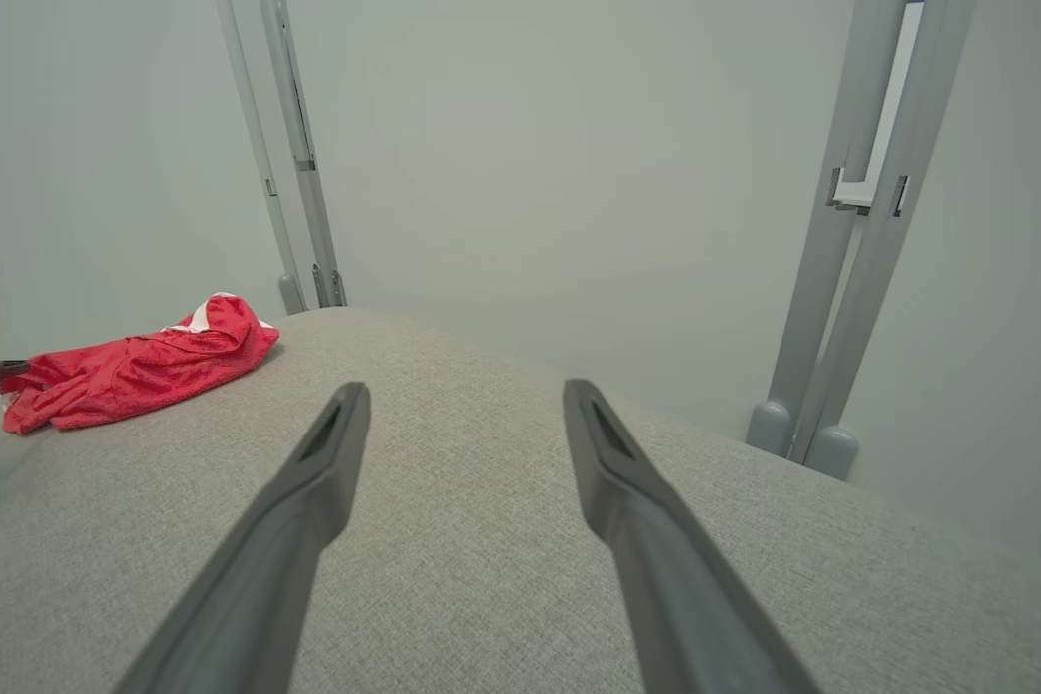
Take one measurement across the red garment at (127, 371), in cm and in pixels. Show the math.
Actual size: about 26.9 cm
Opposite edges: (5, 414), (265, 324)
Size in pixels = sqrt((265 - 5)^2 + (414 - 324)^2) = 275 px
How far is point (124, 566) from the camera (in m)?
0.277
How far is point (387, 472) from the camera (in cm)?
31.9
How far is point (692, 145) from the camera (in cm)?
54.0
